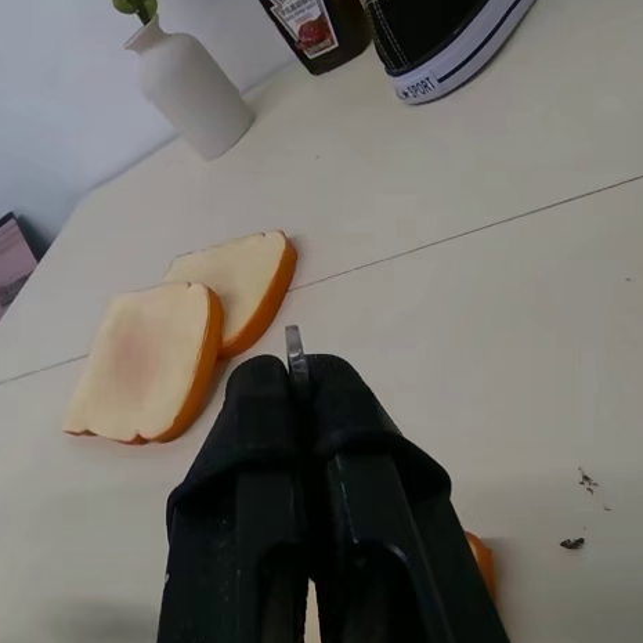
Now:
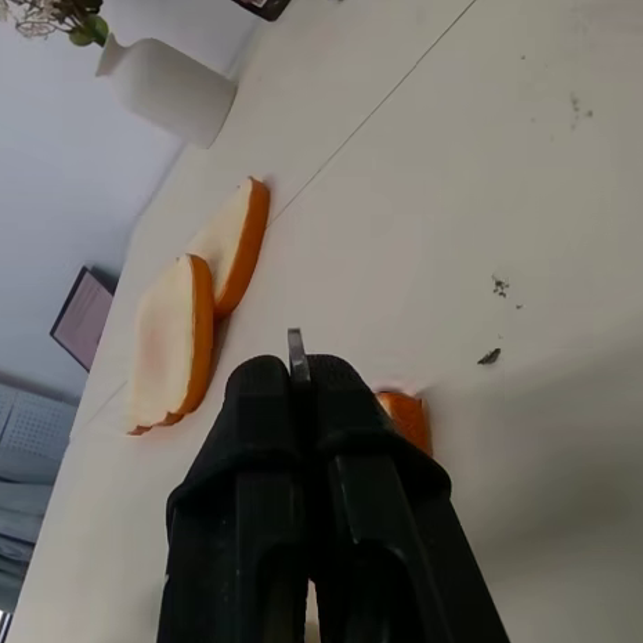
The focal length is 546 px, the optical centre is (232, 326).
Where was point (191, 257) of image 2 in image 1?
[208, 290]
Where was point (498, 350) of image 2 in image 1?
[582, 540]
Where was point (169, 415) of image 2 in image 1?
[137, 437]
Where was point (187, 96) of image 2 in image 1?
[208, 106]
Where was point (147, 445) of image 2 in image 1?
[87, 452]
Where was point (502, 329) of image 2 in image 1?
[589, 524]
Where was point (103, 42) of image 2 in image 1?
[146, 19]
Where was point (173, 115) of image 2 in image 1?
[188, 118]
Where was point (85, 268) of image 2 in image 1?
[11, 215]
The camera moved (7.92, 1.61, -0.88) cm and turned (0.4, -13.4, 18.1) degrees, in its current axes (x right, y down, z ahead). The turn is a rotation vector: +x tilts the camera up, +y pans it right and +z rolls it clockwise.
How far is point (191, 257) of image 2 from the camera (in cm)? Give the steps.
In image 1: (208, 290)
Lens distortion: small
Corrected for the turn = (208, 290) rotated by (-0.4, 13.4, -18.1) degrees = (325, 282)
Shift in x = 325 - 191 = 134 px
Pixels from centre = 325 - 232 = 93 px
Depth = (focal length * move right - pixels from centre * move ahead) / shift = (546 * 7.92 - 93 * (-0.88)) / 134 = (4324.32 - (-81.84)) / 134 = 4406.16 / 134 = 32.9 cm
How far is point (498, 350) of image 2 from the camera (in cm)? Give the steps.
In image 1: (582, 540)
Lens distortion: small
Corrected for the turn = (582, 540) rotated by (-0.4, 13.4, -18.1) degrees = (866, 424)
Shift in x = 866 - 498 = 368 px
Pixels from centre = 866 - 232 = 634 px
Depth = (focal length * move right - pixels from centre * move ahead) / shift = (546 * 7.92 - 634 * (-0.88)) / 368 = (4324.32 - (-557.92)) / 368 = 4882.24 / 368 = 13.3 cm
